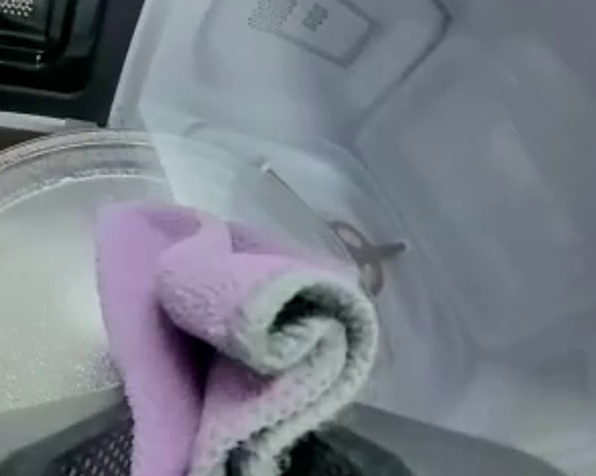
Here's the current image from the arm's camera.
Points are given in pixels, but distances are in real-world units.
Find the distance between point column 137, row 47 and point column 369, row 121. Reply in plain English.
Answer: Straight line: 26.6 cm.
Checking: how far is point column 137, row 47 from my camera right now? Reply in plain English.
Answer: Looks like 15.0 cm.
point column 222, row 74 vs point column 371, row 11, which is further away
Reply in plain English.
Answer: Point column 371, row 11 is the farther one.
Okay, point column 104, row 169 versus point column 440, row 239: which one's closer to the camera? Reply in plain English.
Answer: Point column 104, row 169 is closer.
